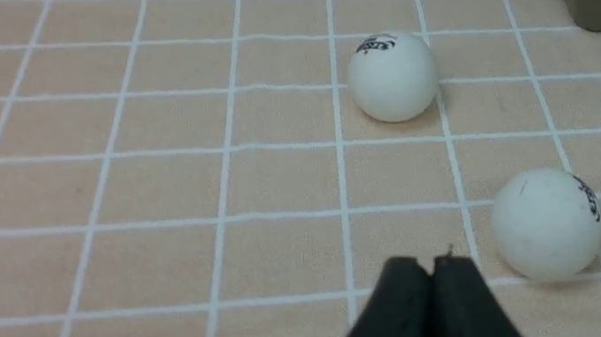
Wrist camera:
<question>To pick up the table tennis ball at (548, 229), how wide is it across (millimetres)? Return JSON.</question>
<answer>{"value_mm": 38}</answer>
